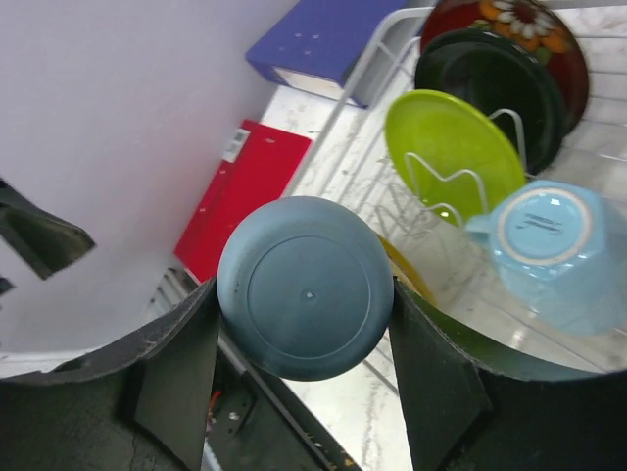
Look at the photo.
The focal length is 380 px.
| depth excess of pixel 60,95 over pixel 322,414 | 17.3 cm |
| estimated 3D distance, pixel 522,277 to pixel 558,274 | 1.9 cm |
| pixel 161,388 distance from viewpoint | 8.1 cm |
